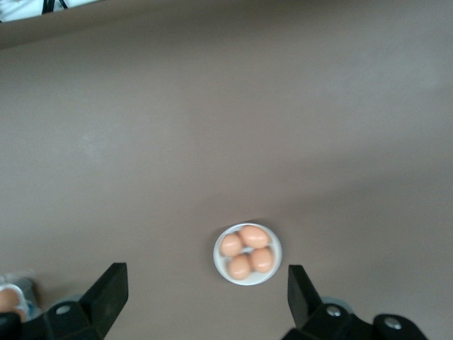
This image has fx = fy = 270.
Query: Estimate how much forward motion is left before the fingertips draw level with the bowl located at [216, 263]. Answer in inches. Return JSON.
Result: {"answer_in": 13.1}
